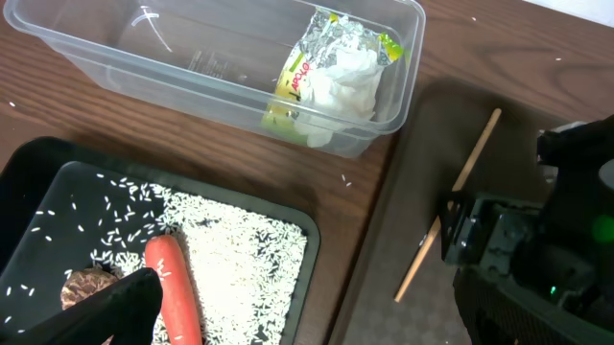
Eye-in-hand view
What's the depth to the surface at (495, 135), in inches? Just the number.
14

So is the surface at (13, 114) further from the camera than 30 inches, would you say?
No

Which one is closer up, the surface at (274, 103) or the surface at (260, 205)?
surface at (274, 103)

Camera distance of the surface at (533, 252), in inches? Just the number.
8

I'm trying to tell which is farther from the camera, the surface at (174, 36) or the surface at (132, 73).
surface at (174, 36)

